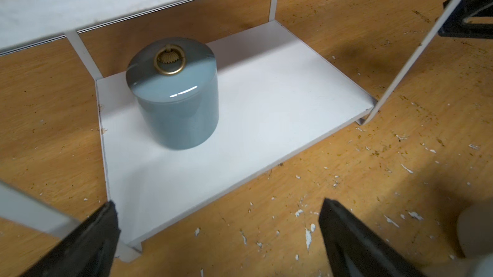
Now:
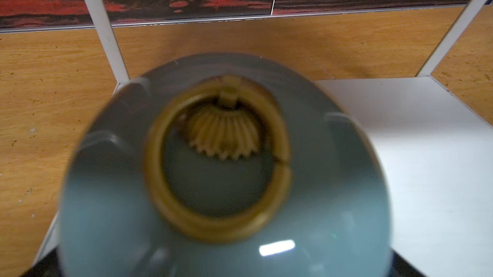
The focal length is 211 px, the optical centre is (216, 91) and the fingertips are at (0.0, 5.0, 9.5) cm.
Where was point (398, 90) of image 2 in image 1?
[261, 32]
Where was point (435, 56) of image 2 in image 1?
[271, 9]
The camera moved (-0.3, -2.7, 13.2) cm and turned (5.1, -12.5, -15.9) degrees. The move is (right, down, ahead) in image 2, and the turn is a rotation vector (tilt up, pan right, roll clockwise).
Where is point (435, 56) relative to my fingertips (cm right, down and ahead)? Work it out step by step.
Match in image 1: (271, 9)
Lens distortion: small
Without the rotation = (271, 9) rotated by (-5.1, 12.5, 15.9) degrees = (341, 49)
Shift in x = 341 − 435 = -94 px
Pixels from centre = 341 − 216 = 125 px
Depth = (focal length × move right − pixels from centre × move ahead) / shift = (211 × (-0.3) − 125 × 13.2) / (-94) = (-63.3 − 1650) / (-94) = -1713.3 / (-94) = 18.2 cm
Right of the camera ≈ 18.9 cm
Down from the camera ≈ -2.8 cm
From the fingertips = (right, down, depth) − fingertips = (18.9, -2.8, 18.2) − (0.0, 5.0, 9.5) = (18.9, -7.8, 8.7) cm
Would the fingertips close on that exact spot? no
